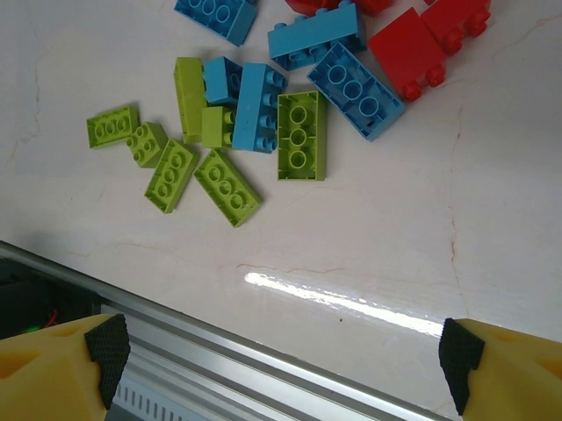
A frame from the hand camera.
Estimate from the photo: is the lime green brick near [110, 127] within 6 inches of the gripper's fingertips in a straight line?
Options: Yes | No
No
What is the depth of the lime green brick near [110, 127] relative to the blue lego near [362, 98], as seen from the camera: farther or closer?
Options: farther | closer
farther
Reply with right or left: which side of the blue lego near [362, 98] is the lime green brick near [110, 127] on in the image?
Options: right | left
left
